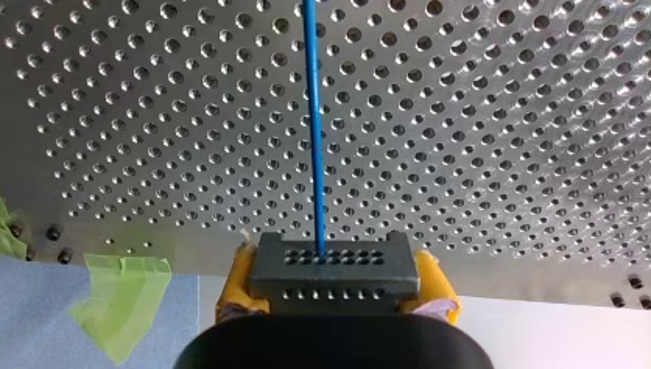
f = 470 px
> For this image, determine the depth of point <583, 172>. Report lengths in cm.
Roughly 33.7 cm from the viewpoint.
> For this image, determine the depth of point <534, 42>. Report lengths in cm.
Roughly 26.8 cm from the viewpoint.
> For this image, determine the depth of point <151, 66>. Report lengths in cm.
Roughly 27.9 cm from the viewpoint.
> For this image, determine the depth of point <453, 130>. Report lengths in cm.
Roughly 30.9 cm from the viewpoint.
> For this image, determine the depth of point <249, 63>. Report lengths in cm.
Roughly 27.7 cm from the viewpoint.
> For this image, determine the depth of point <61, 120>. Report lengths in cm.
Roughly 30.7 cm from the viewpoint.
